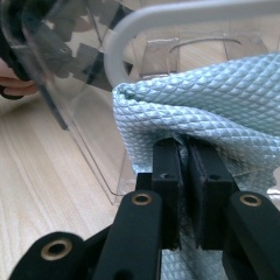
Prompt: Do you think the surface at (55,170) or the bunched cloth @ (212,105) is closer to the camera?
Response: The bunched cloth @ (212,105) is closer.

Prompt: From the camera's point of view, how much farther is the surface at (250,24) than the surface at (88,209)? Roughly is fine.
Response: The surface at (250,24) is 6 inches farther back.

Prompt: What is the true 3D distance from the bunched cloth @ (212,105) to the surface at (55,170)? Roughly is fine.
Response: Looks like 6 inches.

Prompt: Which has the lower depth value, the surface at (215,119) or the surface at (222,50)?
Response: I'd say the surface at (215,119).

